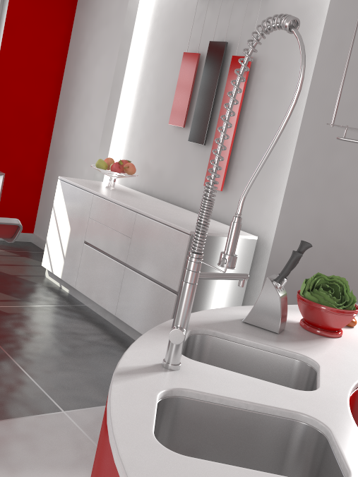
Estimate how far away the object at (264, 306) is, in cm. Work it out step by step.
Opposite edges: (283, 286), (260, 328)
Physical span: about 16.6 cm
Span in the image = sqrt((283 - 260)^2 + (328 - 286)^2) = 48 px
Focal length: about 630 px
Distance = focal length * physical span / span in the image = 630 * 16.6 / 48 = 217.9 cm
